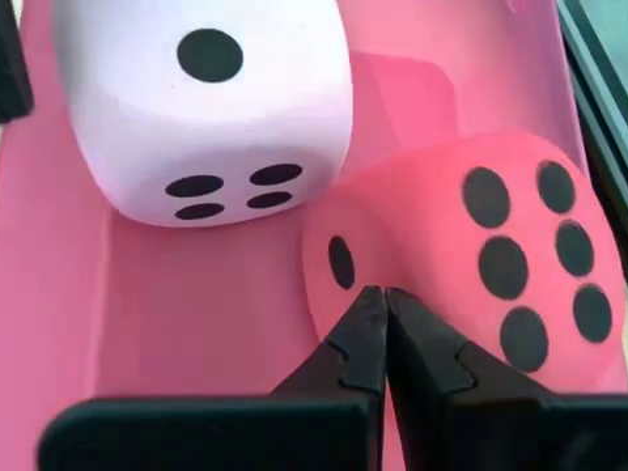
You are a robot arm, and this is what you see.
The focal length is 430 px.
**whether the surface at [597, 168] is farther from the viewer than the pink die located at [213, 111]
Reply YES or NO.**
YES

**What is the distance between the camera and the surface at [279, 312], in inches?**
~7.2 in

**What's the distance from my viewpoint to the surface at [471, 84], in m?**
~0.236 m

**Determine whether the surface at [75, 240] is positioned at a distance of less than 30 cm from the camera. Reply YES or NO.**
YES

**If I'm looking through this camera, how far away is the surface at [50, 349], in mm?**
~164 mm

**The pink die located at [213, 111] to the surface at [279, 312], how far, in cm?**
~9.9 cm

